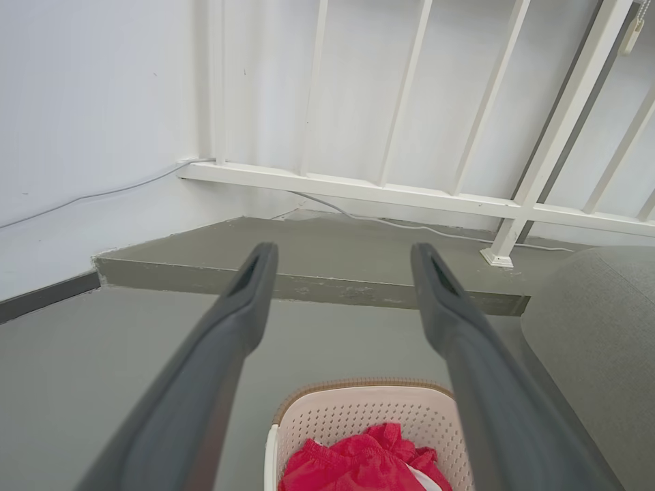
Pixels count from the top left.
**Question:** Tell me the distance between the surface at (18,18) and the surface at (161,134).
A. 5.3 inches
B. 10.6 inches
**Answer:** B.

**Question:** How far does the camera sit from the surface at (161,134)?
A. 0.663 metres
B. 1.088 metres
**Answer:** A.

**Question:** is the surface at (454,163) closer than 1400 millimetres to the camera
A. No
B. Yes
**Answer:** B.

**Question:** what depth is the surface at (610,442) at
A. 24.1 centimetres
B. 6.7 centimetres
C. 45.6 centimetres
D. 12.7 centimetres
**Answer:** C.

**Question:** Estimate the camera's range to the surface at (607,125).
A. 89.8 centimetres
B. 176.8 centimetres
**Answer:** A.

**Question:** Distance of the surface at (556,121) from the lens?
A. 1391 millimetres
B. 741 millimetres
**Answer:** B.

